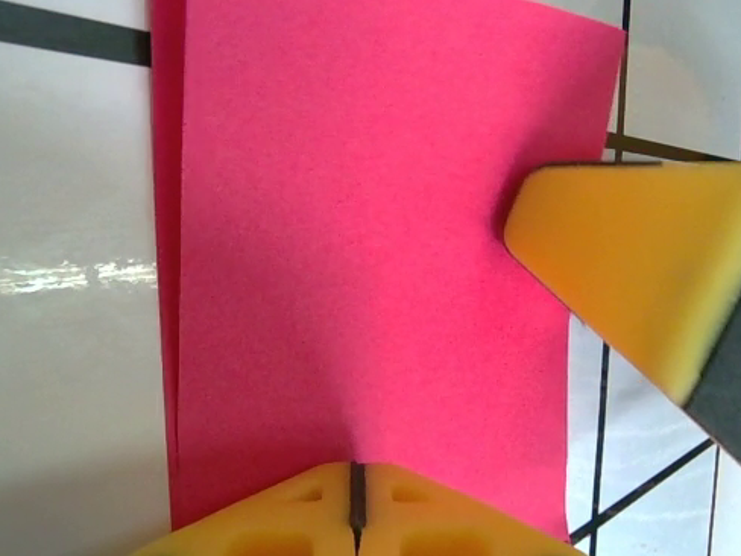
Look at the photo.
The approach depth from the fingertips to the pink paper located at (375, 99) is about 2.3 cm.
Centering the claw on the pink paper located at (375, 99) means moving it 0.3 cm to the right and 5.6 cm up.
